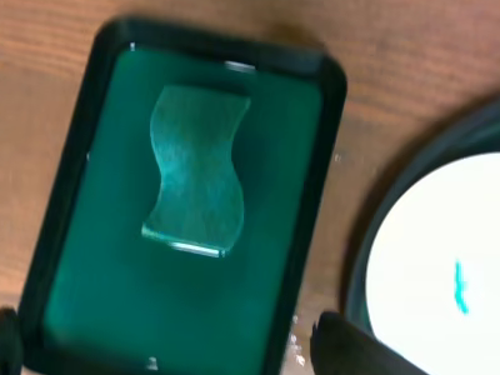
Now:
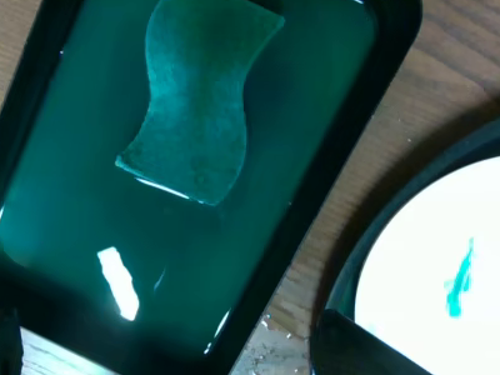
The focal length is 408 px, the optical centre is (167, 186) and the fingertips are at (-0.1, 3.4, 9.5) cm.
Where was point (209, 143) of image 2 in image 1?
[213, 201]
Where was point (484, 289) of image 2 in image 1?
[483, 286]
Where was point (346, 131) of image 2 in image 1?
[319, 172]
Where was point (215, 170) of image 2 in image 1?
[222, 221]
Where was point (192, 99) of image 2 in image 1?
[193, 170]
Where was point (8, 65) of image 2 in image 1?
[47, 176]
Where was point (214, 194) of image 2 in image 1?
[226, 240]
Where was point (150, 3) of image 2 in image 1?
[148, 110]
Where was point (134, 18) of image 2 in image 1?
[138, 123]
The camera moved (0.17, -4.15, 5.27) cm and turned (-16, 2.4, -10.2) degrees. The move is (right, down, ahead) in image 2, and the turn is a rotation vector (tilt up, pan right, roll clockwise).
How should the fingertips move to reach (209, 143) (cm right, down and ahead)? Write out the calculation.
In image 1: (213, 201)
Lens distortion: small
Corrected for the turn = (213, 201) rotated by (16, -2.4, 10.2) degrees = (204, 93)
Shift in y = 93 - 143 = -50 px
Pixels from centre = 93 - 186 = -93 px
Depth = (focal length * move down - pixels from centre * move ahead) / shift = (408 * (-4.15) - (-93) * 5.27) / (-50) = (-1693.2 - (-490.11)) / (-50) = -1203.09 / (-50) = 24.1 cm
Right of the camera = (x - centre x) * depth / focal length = (209 - 167) * 24.1 / 408 = 2.5 cm
Down from the camera = (y - centre y) * depth / focal length = (143 - 186) * 24.1 / 408 = -2.5 cm
From the fingertips = (right, down, depth) - fingertips = (2.5, -2.5, 24.1) - (-0.1, 3.4, 9.5) = (2.6, -5.9, 14.6) cm
If I closed now, would that point be between the fingertips? no
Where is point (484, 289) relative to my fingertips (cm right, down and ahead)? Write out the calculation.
In image 1: (483, 286)
Lens distortion: small
Corrected for the turn = (483, 286) rotated by (16, -2.4, 10.2) degrees = (432, 218)
Shift in y = 218 - 289 = -71 px
Pixels from centre = 218 - 186 = 32 px
Depth = (focal length * move down - pixels from centre * move ahead) / shift = (408 * (-4.15) - 32 * 5.27) / (-71) = (-1693.2 - 168.64) / (-71) = -1861.84 / (-71) = 26.2 cm
Right of the camera: about 20.7 cm
Down from the camera: about 6.7 cm
From the fingertips = (right, down, depth) - fingertips = (20.7, 6.7, 26.2) - (-0.1, 3.4, 9.5) = (20.8, 3.3, 16.7) cm
If I closed now, would that point be between the fingertips? no
